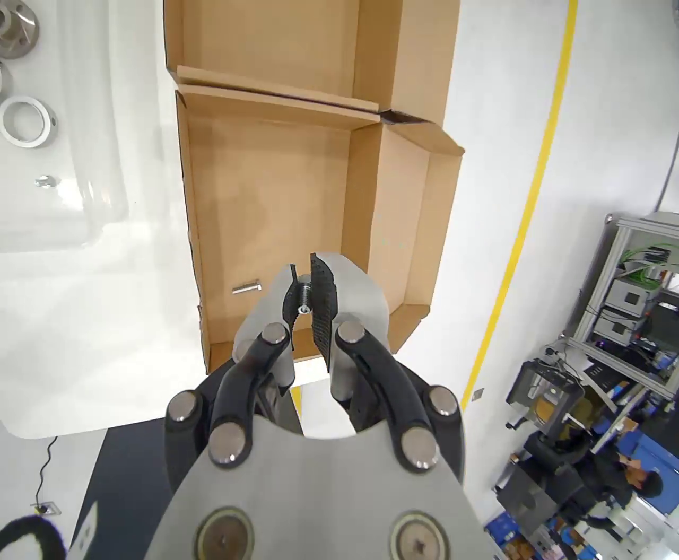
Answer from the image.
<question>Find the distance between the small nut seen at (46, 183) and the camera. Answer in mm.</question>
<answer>252 millimeters.</answer>
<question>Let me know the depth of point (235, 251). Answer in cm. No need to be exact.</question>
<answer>34 centimeters.</answer>
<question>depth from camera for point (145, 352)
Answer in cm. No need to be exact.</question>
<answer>35 centimeters.</answer>
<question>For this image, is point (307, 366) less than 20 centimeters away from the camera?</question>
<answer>No.</answer>
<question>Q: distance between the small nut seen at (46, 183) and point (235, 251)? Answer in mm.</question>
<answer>203 millimeters.</answer>
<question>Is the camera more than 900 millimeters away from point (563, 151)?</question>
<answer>Yes.</answer>
